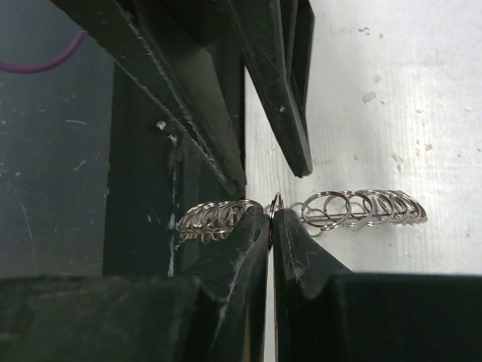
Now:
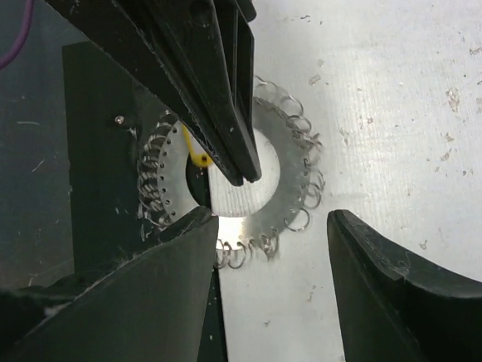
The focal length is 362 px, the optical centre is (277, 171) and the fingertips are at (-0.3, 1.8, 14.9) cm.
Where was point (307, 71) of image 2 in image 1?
[361, 88]
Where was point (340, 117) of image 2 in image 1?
[394, 140]
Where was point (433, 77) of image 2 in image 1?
out of view
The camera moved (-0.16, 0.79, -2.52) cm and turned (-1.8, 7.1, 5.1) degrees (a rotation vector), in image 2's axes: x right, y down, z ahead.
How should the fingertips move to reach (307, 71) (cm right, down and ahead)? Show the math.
In image 1: (361, 88)
Lens distortion: small
With the camera's turn undone = (361, 88) rotated by (1.8, -7.1, -5.1) degrees = (307, 73)
Shift in y = 73 - 71 = 2 px, too small to triangulate
Depth by eye ≈ 33.3 cm
Right of the camera = (x - centre x) × depth / focal length = (307 - 277) × 33.3 / 362 = 2.8 cm
Down from the camera = (y - centre y) × depth / focal length = (71 - 171) × 33.3 / 362 = -9.2 cm
From the fingertips = (right, down, depth) - fingertips = (2.8, -9.2, 33.3) - (-0.3, 1.8, 14.9) = (3.1, -11.0, 18.4) cm
If I closed now, would that point be between the fingertips? no
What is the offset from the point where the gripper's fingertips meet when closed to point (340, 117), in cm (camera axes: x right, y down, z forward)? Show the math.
In image 1: (394, 140)
Lens distortion: small
With the camera's turn undone = (394, 140) rotated by (1.8, -7.1, -5.1) degrees = (343, 122)
Shift in y = 122 - 117 = 5 px, too small to triangulate
Depth by eye ≈ 32.4 cm
Right of the camera = (x - centre x) × depth / focal length = (340 - 277) × 32.4 / 362 = 5.6 cm
Down from the camera = (y - centre y) × depth / focal length = (117 - 171) × 32.4 / 362 = -4.8 cm
From the fingertips = (right, down, depth) - fingertips = (5.6, -4.8, 32.4) - (-0.3, 1.8, 14.9) = (5.9, -6.6, 17.5) cm
If I closed now, would that point be between the fingertips? no
